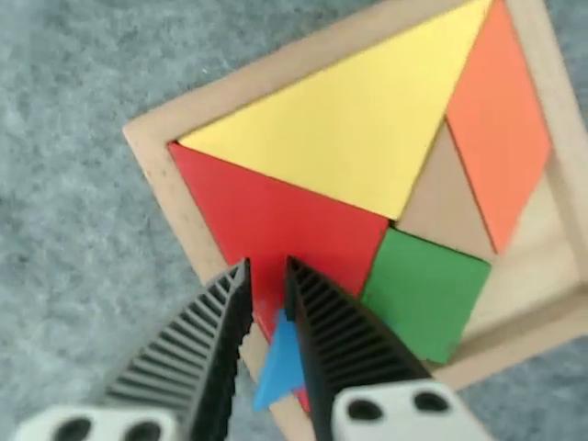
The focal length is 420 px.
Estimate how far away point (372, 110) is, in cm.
11.3
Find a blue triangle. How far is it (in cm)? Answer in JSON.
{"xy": [279, 363], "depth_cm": 12.4}
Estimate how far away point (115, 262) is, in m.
0.127
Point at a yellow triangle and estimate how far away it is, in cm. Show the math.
Location: (357, 129)
Opposite edges: (332, 65), (402, 212)
Size in the image = √((402 − 332)² + (212 − 65)²) = 163 px
Real size ≈ 4.5 cm
Distance from the camera = focal length × real size ÷ size in the image = 420 × 4.5 ÷ 163 = 11.6 cm
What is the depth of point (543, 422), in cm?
14.5
